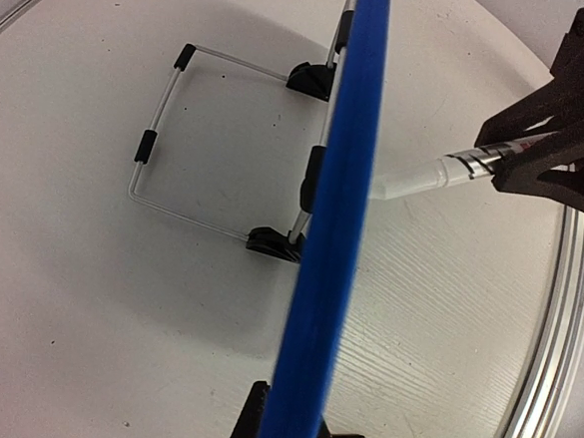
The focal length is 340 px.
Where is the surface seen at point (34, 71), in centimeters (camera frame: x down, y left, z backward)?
(-14.7, 25.3, -24.6)

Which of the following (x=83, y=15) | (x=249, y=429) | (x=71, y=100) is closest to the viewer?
(x=249, y=429)

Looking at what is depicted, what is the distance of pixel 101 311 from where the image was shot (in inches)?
8.44

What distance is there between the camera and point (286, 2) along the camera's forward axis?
1.115 ft

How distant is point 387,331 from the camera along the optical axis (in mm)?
264

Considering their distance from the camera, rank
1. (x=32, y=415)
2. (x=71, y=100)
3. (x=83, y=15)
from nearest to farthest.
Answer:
1. (x=32, y=415)
2. (x=71, y=100)
3. (x=83, y=15)

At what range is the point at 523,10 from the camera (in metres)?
0.448

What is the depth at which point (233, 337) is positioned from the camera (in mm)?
234

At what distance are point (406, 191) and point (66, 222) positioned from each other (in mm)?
244

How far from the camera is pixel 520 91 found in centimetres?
41.9

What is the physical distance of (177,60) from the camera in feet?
0.928

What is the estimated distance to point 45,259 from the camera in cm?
21.2

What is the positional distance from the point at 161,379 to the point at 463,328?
0.266 meters

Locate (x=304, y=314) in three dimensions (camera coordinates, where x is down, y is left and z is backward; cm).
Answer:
(1.5, -0.2, -5.2)

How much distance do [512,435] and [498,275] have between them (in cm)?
18.0

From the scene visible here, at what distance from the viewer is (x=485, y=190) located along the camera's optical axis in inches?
13.23

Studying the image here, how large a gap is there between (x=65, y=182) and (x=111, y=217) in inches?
2.09

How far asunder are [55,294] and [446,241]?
0.341 meters

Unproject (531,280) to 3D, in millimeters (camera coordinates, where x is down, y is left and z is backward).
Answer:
(71, -278, -323)

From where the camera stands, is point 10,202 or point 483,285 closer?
point 10,202

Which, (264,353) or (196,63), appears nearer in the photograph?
(264,353)

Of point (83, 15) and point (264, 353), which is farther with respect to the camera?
point (83, 15)

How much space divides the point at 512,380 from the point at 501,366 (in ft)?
0.091
